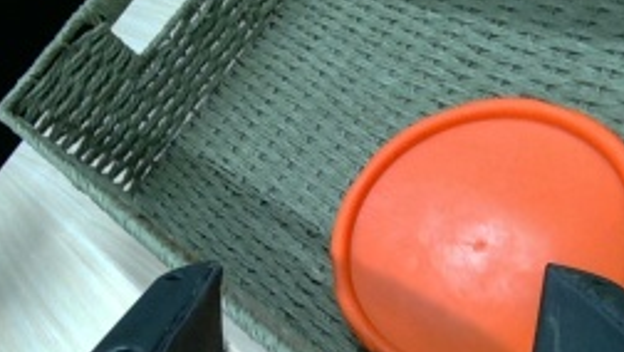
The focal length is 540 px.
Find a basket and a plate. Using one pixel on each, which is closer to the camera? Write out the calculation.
Basket: at (174, 110), depth: about 41.2 cm
Plate: at (494, 241), depth: about 25.5 cm
Compare the depths: 25.5 < 41.2
Closer to the camera: plate
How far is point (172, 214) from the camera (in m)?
0.39
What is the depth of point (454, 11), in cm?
34.7
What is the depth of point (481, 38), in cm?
32.8
